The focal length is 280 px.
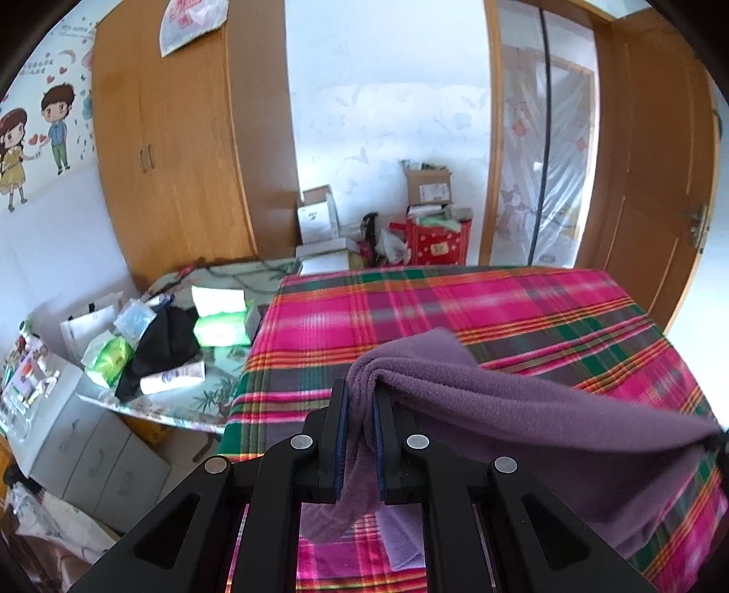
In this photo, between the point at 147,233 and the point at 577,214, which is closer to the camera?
the point at 147,233

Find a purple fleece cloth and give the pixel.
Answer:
[524,411]

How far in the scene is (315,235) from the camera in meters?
1.298

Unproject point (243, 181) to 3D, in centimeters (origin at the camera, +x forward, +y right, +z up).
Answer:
(78.7, -39.3, 43.1)

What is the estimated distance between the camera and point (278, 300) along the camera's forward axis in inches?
17.71

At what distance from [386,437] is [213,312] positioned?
0.569 m

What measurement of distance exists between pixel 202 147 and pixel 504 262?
5.831ft

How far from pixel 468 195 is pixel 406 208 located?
1.051 feet

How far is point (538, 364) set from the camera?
0.310 m

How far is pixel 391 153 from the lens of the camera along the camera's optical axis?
3.797 ft

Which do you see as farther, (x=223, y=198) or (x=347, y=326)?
(x=223, y=198)

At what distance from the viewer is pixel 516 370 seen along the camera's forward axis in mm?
308

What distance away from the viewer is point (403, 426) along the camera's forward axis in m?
0.081

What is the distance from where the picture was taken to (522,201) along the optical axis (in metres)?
1.425

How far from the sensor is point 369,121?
1.075 meters

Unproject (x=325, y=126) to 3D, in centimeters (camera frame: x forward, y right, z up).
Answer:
(111.0, -17.9, 88.2)

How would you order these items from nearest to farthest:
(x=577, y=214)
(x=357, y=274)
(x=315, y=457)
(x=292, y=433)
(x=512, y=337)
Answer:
1. (x=315, y=457)
2. (x=292, y=433)
3. (x=512, y=337)
4. (x=357, y=274)
5. (x=577, y=214)

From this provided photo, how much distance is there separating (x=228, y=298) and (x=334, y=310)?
0.801 ft
